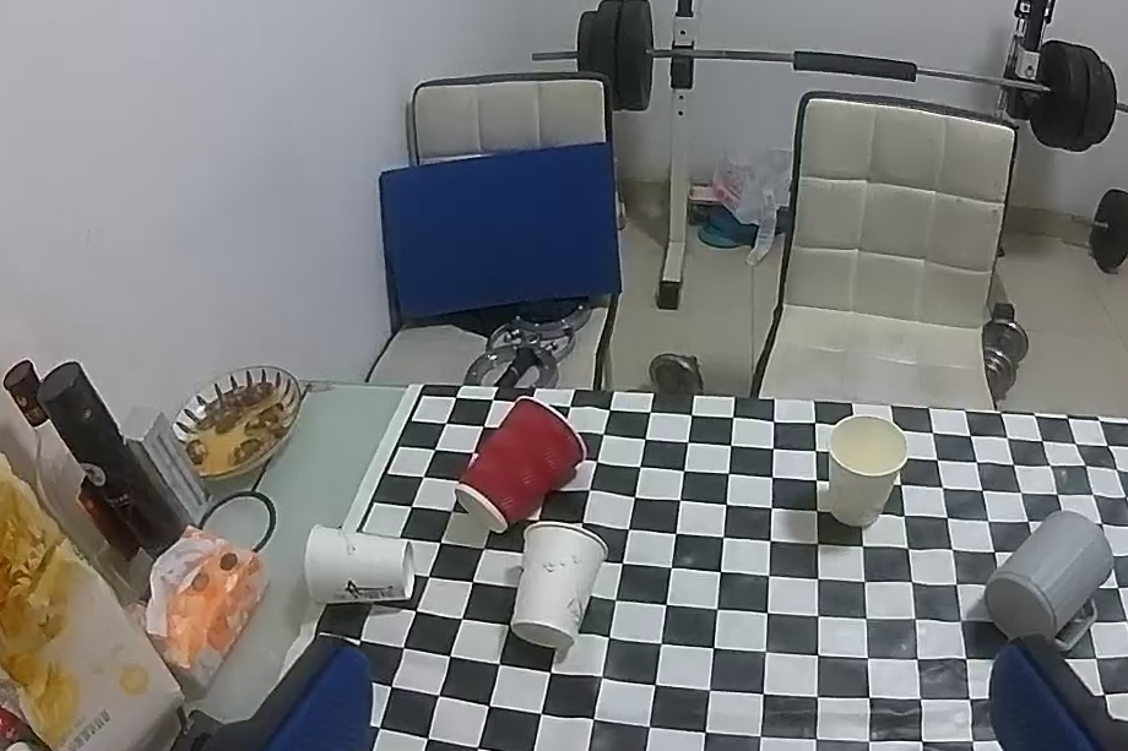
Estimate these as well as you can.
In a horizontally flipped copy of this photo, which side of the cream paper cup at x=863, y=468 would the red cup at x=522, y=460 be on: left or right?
right

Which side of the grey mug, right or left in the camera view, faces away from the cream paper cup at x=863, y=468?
right

